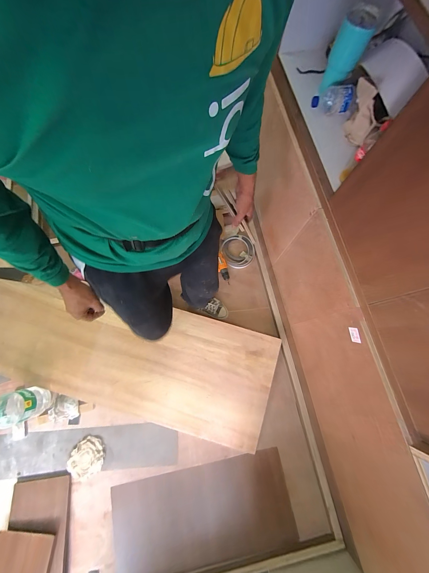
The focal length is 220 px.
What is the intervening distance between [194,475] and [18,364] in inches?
43.77

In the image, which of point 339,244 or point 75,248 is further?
point 339,244

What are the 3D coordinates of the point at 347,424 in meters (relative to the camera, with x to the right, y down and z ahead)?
(0.501, 0.519, 0.832)

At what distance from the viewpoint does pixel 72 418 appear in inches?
46.68

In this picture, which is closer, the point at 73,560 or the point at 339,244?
the point at 339,244

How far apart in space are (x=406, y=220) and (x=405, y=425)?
1.713 feet

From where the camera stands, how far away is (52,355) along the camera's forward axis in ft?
3.996

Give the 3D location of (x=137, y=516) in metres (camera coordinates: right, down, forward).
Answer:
(-0.368, 1.096, 1.055)

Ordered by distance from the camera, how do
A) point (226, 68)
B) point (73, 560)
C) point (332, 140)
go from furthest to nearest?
point (73, 560) → point (332, 140) → point (226, 68)

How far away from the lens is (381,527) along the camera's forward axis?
75.4cm

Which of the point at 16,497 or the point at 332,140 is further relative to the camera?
the point at 16,497

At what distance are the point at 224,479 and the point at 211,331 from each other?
29.02 inches

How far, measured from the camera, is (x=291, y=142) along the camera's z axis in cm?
83.8

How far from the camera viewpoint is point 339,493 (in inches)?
40.88

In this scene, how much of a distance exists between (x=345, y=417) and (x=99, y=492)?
123.6cm

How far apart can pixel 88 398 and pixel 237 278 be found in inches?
42.65

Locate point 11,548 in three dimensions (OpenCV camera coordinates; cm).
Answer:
(-93.9, 121.2, 102.2)

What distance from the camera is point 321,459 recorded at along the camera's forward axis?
3.686 feet

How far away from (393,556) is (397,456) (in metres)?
0.445

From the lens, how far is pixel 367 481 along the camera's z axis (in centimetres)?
77.8

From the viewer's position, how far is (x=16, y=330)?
1246 mm

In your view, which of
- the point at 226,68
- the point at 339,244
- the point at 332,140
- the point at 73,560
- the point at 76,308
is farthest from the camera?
the point at 73,560

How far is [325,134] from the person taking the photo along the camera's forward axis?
31.31 inches
